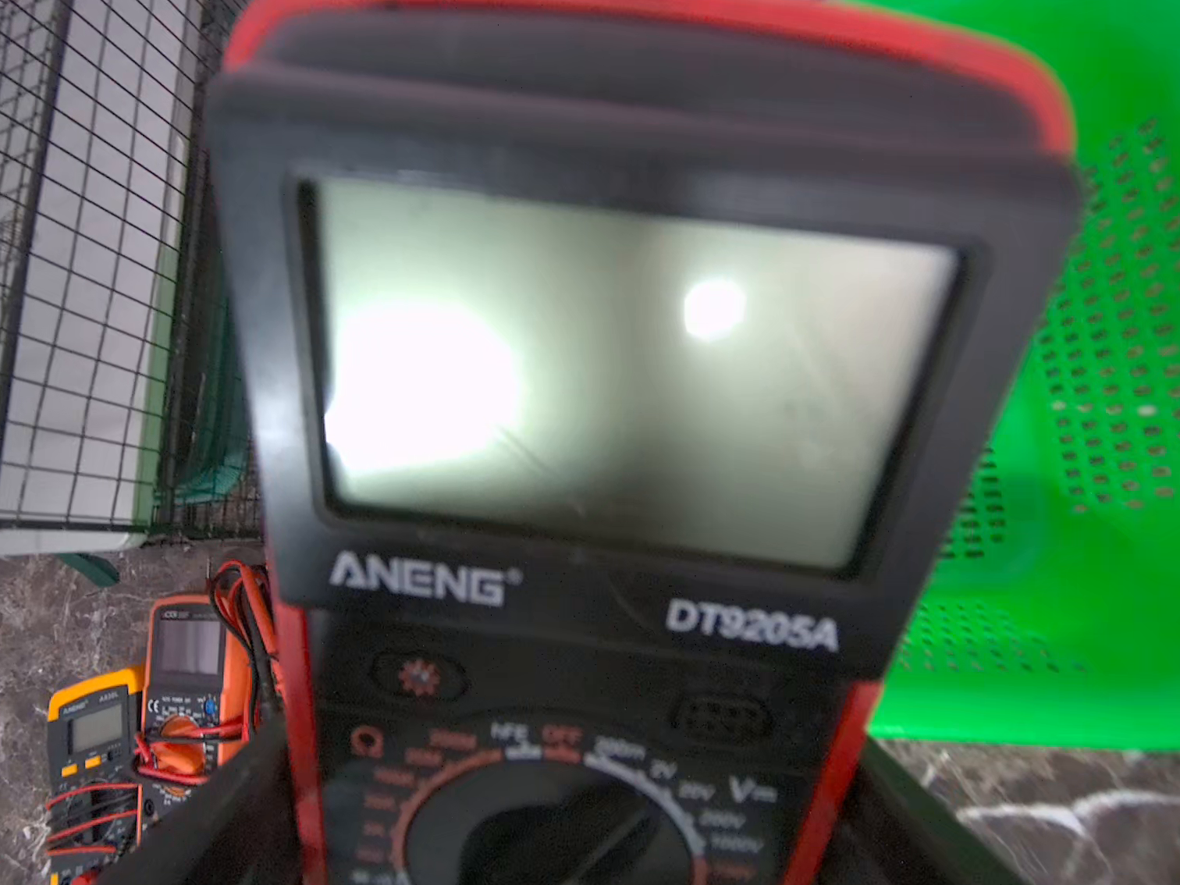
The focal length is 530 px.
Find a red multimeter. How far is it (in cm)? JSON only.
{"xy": [645, 243], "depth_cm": 4.6}
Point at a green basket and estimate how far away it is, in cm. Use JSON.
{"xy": [1114, 618], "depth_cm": 18.6}
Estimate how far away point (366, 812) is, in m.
0.064
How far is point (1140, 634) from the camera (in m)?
0.174
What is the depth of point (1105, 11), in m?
0.188
